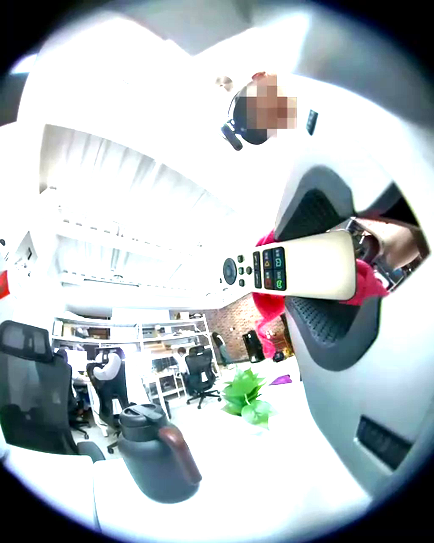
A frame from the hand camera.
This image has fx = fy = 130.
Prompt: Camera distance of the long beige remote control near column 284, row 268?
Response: 0.3 ft

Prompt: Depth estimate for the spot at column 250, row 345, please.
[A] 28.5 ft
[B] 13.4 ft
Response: B

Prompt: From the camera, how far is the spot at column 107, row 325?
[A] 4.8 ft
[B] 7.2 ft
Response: B

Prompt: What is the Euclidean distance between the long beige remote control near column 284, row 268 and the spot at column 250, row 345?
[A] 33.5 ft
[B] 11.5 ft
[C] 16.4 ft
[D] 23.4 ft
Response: C

